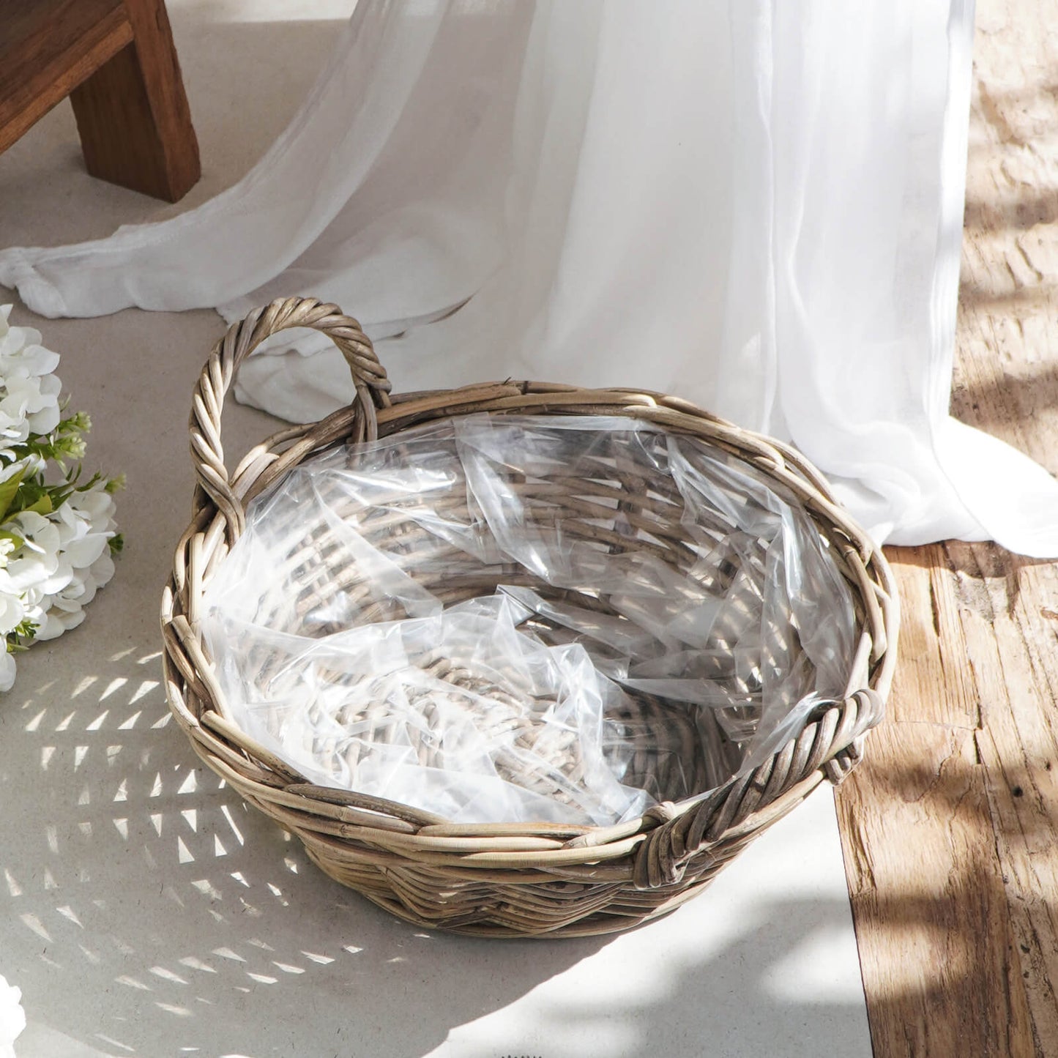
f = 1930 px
[INFO] the white hydrangea flower near (77, 561) camera range: 45.7 in
[INFO] camera-to-twisted basket handle near (235, 356) distance: 40.3 in
[INFO] depth of the wicker basket near (501, 854): 35.8 in
